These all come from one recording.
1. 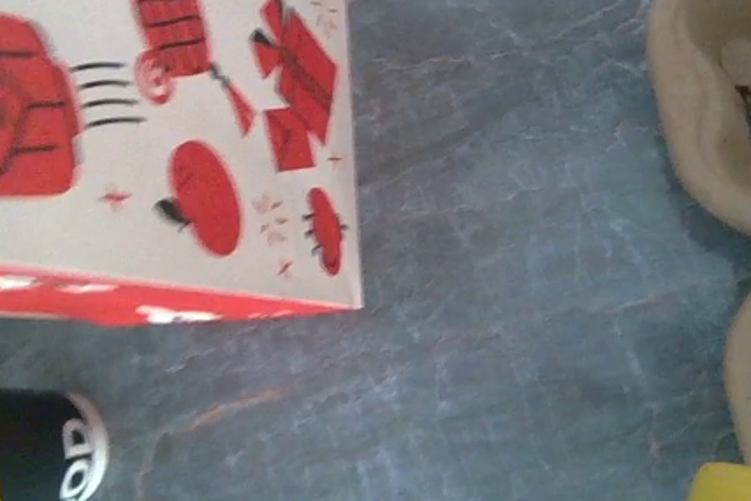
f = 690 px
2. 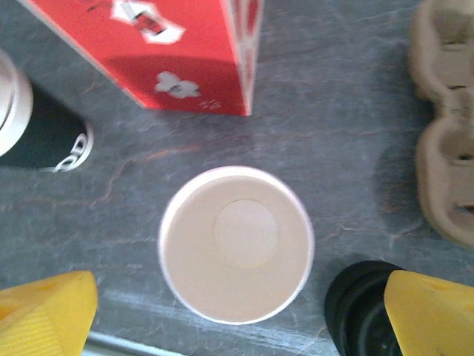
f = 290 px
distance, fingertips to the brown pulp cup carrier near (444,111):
22.1 cm
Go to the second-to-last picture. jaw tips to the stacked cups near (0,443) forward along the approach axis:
16.6 cm
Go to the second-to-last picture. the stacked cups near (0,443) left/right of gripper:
left
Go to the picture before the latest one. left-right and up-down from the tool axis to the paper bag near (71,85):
7.0 cm left, then 3.0 cm up
